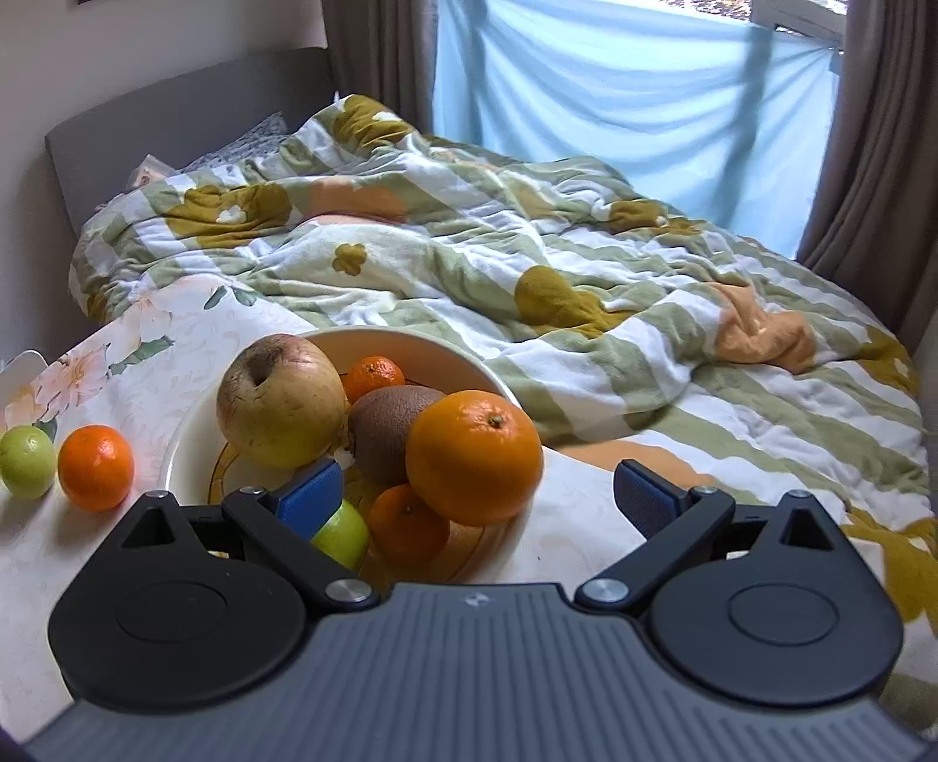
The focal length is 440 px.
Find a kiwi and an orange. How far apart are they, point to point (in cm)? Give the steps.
Kiwi: at (382, 416), depth ≈ 20.5 cm
Orange: at (473, 459), depth ≈ 16.1 cm
Gap in the image plane ≈ 4.5 cm
Depth gap = 20.5 − 16.1 = 4.4 cm
Distance = √(gap in the image plane² + depth gap²) = √(4.5² + 4.4²) = 6.3 cm
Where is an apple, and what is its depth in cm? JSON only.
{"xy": [281, 403], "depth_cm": 18.8}
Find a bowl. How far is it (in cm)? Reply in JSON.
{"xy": [203, 469], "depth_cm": 20.7}
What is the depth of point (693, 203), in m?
1.14
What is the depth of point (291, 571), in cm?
6.1
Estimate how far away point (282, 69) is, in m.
1.18
